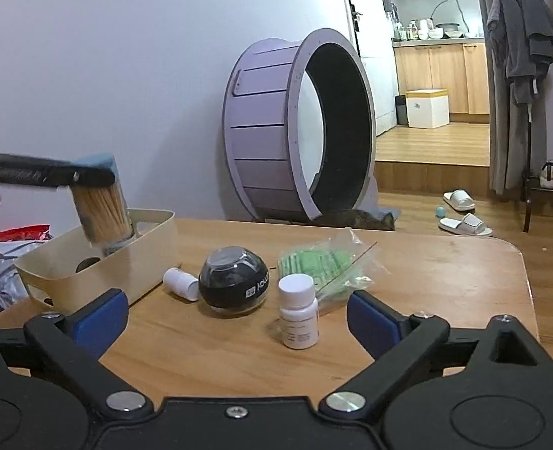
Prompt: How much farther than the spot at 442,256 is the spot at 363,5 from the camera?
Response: Roughly 2.12 metres

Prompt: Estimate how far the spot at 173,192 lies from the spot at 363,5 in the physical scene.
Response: Roughly 2.31 metres

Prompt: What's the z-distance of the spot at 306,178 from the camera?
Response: Roughly 1.81 metres

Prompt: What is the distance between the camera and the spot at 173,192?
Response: Roughly 1.28 metres

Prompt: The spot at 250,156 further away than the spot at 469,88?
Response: Nope

